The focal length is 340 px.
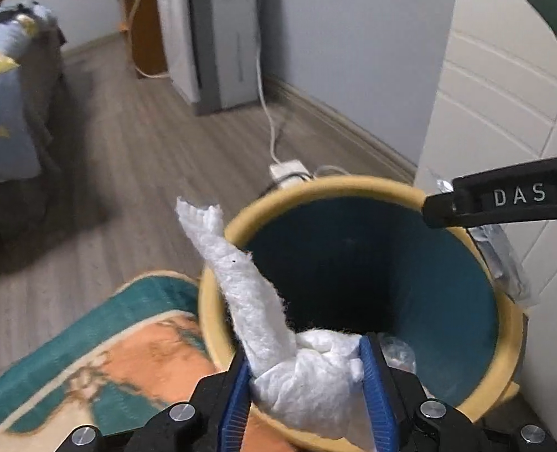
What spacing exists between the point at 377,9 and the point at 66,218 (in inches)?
33.54

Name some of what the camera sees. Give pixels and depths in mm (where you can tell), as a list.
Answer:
- rug (34, 427)
- twisted white tissue (311, 384): 99 mm

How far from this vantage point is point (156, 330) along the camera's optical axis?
0.246 meters

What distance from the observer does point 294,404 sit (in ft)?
0.317

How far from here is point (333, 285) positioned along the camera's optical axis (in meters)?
0.410

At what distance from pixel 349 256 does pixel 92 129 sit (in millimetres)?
1114

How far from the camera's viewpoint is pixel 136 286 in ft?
0.929

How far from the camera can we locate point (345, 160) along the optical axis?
32.72 inches

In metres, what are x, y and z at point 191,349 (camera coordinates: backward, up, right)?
(-0.238, -0.091, -0.066)

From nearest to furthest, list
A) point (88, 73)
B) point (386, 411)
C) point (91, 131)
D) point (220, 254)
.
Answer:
point (386, 411), point (220, 254), point (91, 131), point (88, 73)

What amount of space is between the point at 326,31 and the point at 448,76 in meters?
0.507

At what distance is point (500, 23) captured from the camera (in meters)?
0.264

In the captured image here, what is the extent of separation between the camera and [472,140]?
37.0 cm

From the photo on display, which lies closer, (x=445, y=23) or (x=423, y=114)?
(x=445, y=23)

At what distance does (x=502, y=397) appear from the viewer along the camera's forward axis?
17.3 centimetres

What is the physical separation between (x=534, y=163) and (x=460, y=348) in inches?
10.68

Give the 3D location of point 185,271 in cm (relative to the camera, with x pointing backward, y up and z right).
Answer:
(-60.2, -8.1, -17.1)

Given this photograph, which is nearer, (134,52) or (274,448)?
(274,448)
